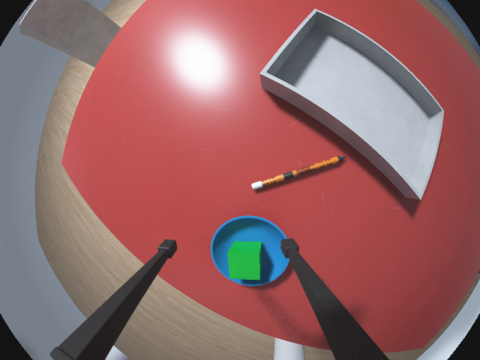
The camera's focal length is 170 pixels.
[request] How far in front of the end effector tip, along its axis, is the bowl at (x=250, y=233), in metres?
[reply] 0.109 metres in the pointing direction.
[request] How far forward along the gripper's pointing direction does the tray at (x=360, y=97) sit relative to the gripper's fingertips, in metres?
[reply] 0.090 metres ahead.
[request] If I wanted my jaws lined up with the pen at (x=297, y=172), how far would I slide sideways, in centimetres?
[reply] Roughly 8.7 centimetres to the right.
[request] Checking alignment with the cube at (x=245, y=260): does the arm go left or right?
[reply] Pretty sure it's right.
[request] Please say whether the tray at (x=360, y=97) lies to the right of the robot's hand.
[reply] yes
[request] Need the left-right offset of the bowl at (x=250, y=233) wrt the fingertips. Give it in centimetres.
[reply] About 2.6 centimetres to the right.
